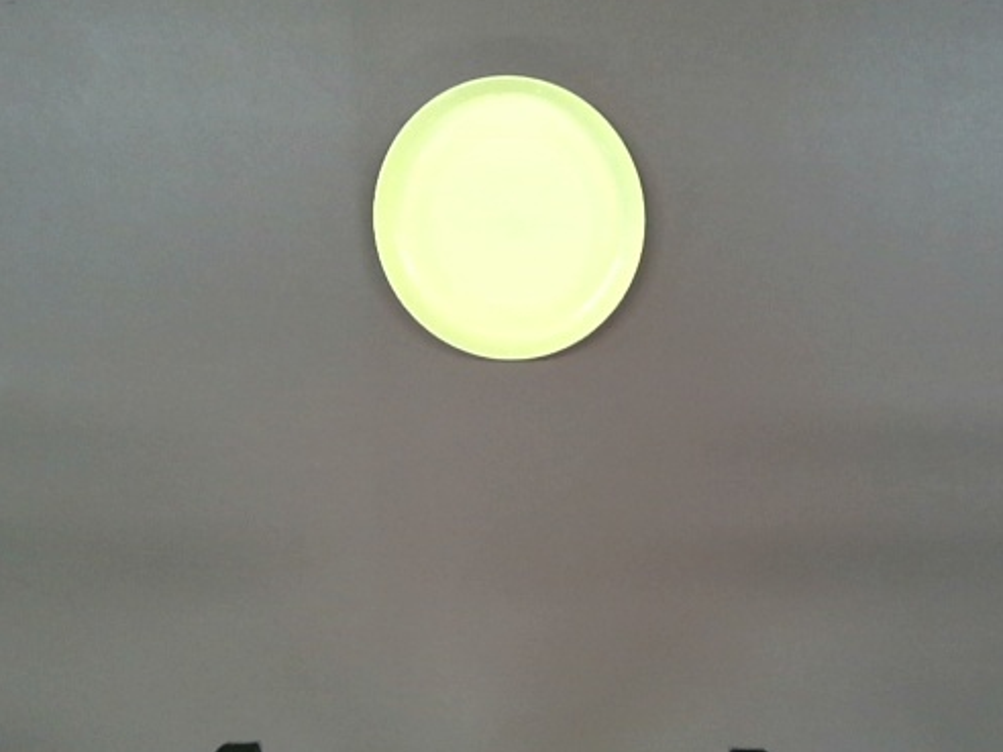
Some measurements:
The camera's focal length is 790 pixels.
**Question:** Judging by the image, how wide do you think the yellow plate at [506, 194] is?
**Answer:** I'd say 18.4 cm.

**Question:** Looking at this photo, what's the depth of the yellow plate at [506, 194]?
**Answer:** I'd say 54.3 cm.

